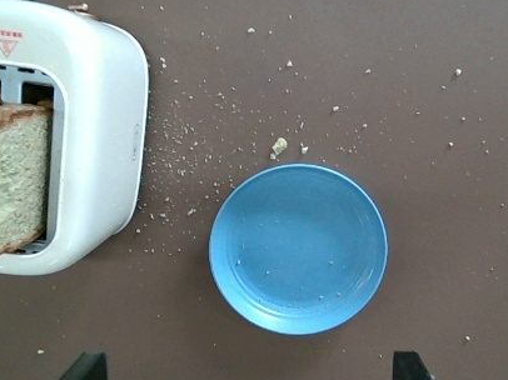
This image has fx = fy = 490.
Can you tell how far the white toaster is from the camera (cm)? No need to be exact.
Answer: About 37 centimetres
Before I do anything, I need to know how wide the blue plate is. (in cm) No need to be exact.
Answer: About 20 centimetres
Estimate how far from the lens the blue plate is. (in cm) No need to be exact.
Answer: About 56 centimetres
